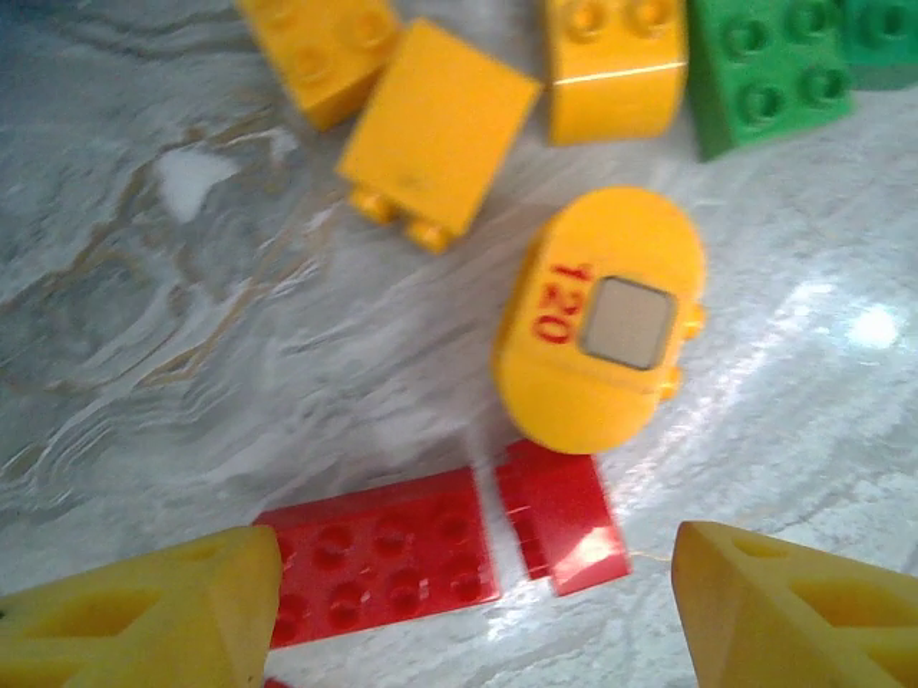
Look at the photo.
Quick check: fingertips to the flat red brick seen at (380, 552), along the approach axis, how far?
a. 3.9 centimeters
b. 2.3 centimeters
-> a
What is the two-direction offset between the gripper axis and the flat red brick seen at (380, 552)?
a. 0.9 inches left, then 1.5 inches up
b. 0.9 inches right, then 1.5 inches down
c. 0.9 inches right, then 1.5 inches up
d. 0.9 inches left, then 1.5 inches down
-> d
